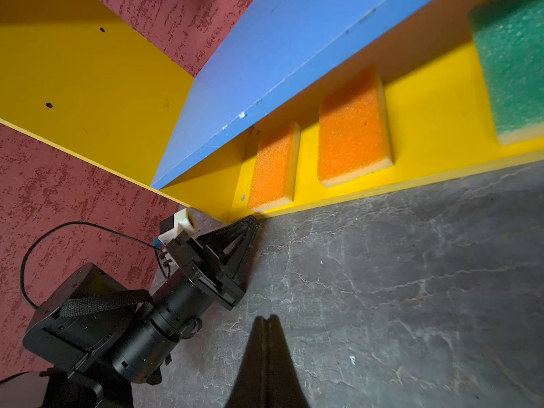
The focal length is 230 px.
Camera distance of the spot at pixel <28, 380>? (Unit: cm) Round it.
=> 21 cm
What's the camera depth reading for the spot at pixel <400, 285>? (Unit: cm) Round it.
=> 18 cm
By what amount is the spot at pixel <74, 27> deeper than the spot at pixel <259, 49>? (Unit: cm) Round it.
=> 9 cm
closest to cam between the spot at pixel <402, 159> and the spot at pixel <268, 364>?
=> the spot at pixel <268, 364>
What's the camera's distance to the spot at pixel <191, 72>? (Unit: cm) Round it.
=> 53 cm
